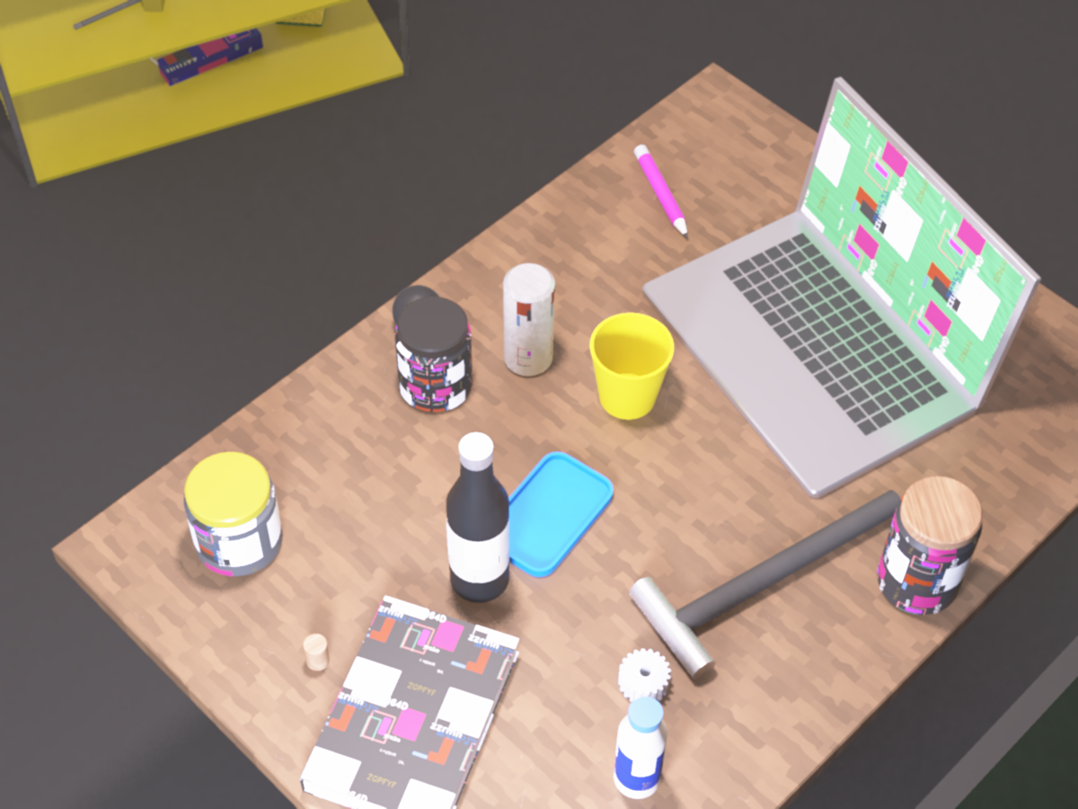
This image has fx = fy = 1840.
What's the camera depth reading for the bottle at (640, 749)? 1.64 metres
Which is nearer to us in this shot, the point at (128, 148) or the cup at (630, 357)? the cup at (630, 357)
What's the camera's distance to the hammer at (749, 583)? 1.82 metres
Between the point at (487, 317) and the book at (410, 712), what's closest to the camera? the book at (410, 712)
What's the camera depth reading for the point at (912, 304)? 2.00 metres
What's the as-the-crow-flies distance from the hammer at (749, 583) to the cup at (630, 357)? 0.30 metres
